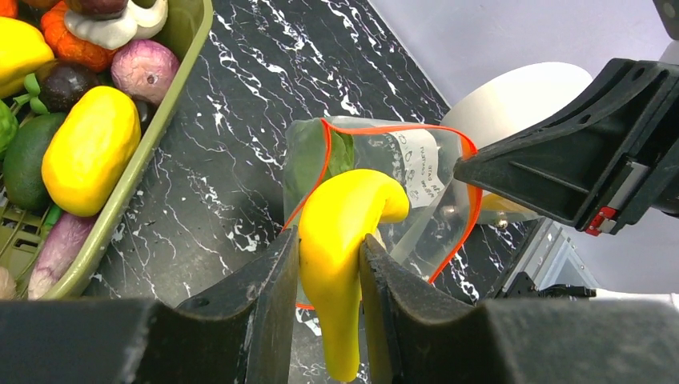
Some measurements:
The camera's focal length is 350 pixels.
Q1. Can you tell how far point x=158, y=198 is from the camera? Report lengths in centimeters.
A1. 41.9 cm

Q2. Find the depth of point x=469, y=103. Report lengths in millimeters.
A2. 536 mm

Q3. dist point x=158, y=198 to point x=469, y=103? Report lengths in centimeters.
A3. 46.5 cm

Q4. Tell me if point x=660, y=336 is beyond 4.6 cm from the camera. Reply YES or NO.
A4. NO

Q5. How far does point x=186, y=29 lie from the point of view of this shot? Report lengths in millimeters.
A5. 386 mm

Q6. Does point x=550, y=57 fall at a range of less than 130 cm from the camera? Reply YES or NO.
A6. YES

